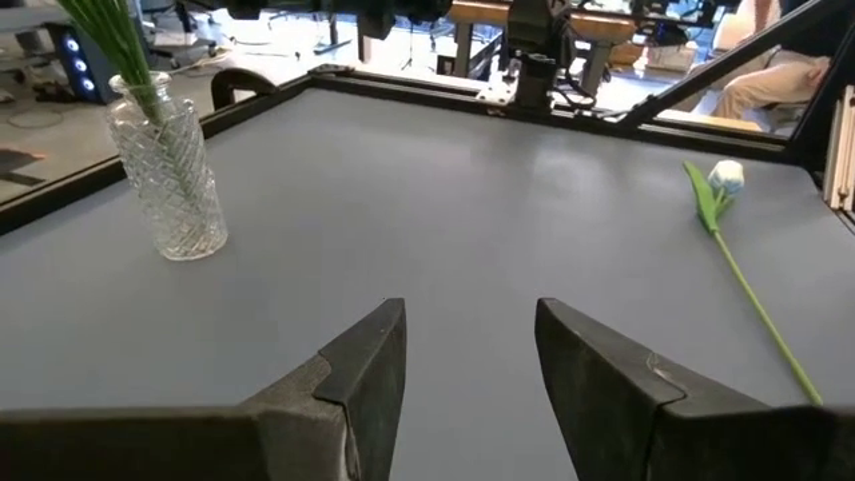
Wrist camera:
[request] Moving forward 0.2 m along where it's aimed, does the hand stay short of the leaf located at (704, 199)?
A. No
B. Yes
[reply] B. Yes
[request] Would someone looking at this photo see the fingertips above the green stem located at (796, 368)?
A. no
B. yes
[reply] B. yes
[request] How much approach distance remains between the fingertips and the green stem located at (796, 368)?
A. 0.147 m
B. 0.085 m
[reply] A. 0.147 m
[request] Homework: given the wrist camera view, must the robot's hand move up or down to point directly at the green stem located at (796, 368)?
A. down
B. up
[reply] A. down
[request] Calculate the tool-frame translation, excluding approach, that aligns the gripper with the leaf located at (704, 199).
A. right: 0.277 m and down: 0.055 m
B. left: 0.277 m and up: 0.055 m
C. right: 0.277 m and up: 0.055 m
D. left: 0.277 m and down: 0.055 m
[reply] A. right: 0.277 m and down: 0.055 m
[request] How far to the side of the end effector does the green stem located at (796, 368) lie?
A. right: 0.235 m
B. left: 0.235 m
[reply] A. right: 0.235 m
